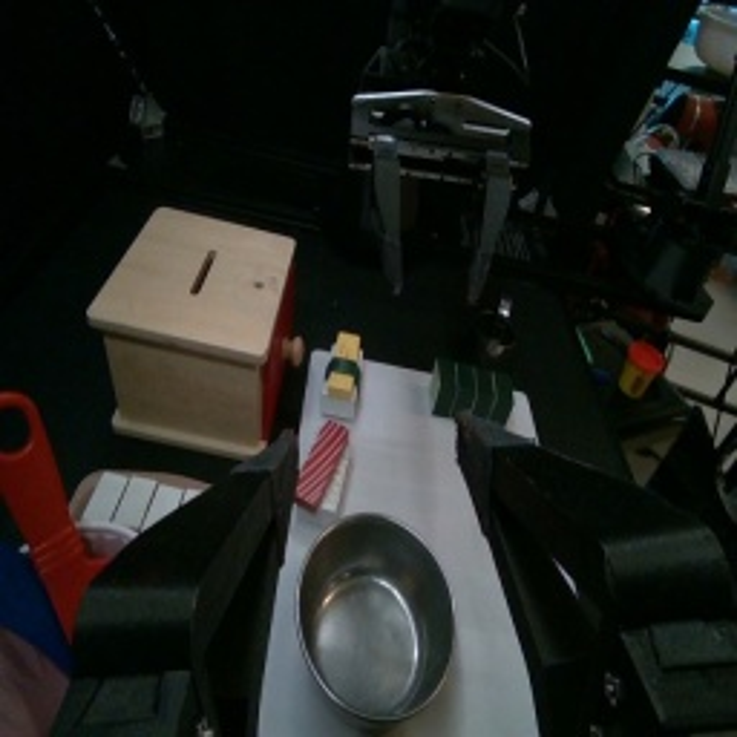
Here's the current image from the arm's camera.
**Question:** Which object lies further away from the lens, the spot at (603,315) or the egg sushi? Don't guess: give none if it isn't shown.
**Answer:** the spot at (603,315)

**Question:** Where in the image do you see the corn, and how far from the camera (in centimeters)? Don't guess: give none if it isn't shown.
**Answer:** none

